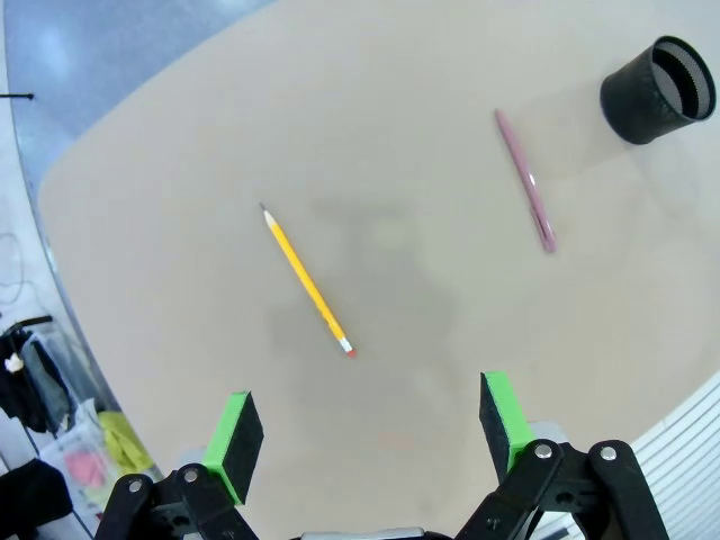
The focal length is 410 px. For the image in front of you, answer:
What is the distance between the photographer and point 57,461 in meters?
1.193

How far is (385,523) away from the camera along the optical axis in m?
0.379

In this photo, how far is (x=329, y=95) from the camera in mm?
359

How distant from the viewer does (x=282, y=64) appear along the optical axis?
0.359m

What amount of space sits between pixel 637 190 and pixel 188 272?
0.461 meters

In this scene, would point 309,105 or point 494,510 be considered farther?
point 309,105

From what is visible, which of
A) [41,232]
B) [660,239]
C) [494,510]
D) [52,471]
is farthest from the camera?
[41,232]

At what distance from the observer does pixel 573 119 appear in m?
0.346

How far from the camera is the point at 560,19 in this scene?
339 mm

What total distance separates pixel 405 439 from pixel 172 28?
5.628 ft

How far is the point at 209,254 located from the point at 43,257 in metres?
1.605

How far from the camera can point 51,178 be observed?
0.381 meters

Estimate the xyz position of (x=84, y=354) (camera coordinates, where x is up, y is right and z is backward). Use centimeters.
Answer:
(-31.2, -110.9, -135.3)

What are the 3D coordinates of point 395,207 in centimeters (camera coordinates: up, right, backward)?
(6.2, 3.0, -36.2)

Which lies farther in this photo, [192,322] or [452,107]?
[192,322]

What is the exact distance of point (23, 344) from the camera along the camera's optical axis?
4.041 ft

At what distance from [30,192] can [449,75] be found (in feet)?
6.363

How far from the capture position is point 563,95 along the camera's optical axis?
345 mm

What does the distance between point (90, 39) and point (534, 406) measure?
212.0cm

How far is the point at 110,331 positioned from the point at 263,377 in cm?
18.4

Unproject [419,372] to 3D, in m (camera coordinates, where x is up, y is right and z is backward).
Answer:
(-0.089, 0.053, -0.369)

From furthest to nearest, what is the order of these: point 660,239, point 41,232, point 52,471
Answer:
point 41,232, point 52,471, point 660,239

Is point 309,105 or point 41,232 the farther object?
point 41,232
